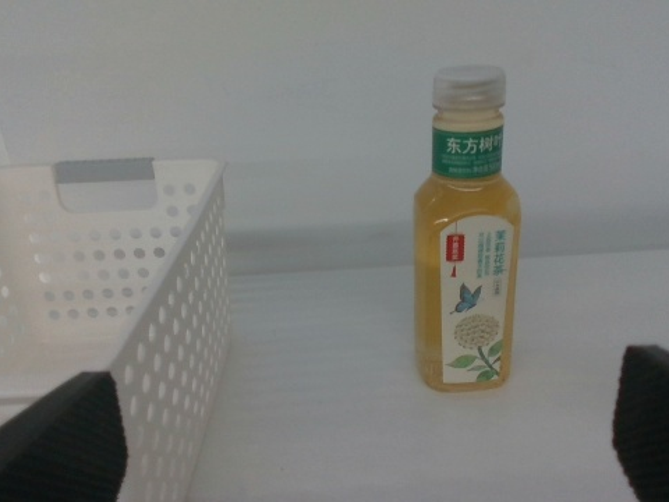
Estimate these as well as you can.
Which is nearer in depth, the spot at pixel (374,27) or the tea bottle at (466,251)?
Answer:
tea bottle at (466,251)
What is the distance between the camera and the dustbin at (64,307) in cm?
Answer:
49.6
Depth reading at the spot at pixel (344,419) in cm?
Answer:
41.0
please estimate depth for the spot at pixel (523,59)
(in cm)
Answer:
55.9
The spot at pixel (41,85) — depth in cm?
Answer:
55.9
